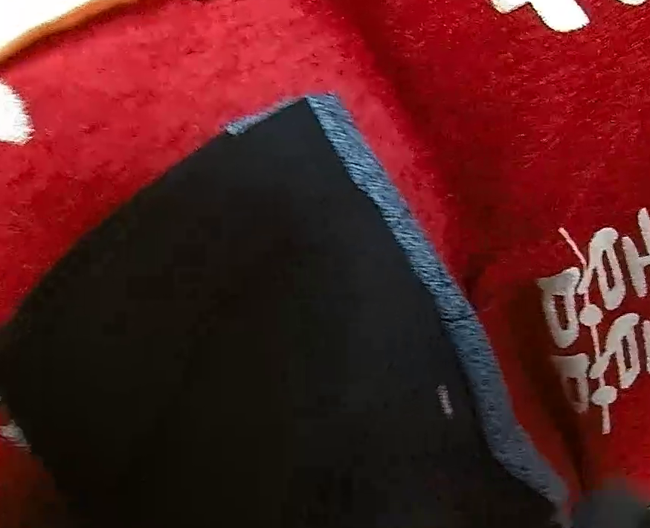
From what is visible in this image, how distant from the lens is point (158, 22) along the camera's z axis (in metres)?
0.192

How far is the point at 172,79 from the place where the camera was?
18.8 cm

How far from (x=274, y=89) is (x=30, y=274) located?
166mm

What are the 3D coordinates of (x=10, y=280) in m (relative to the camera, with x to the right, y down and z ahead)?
(-0.095, 0.002, 0.117)

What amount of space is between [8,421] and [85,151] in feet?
0.321

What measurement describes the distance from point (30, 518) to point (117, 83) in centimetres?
16.5

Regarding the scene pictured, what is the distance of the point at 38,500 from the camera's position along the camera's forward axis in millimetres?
103

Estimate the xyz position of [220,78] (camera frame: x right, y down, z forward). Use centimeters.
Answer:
(-4.7, -9.3, 21.1)

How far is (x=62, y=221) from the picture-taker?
13.5 centimetres

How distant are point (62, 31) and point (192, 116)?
0.228ft

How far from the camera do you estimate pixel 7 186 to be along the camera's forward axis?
12.3cm

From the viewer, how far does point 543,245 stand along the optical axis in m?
0.308

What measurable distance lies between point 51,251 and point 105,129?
0.181ft

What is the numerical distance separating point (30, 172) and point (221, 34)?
0.138 m

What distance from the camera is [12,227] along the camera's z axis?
0.121m

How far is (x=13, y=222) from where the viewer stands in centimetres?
12.2

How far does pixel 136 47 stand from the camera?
178mm

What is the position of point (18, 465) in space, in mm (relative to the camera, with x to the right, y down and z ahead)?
(-88, 57, 103)
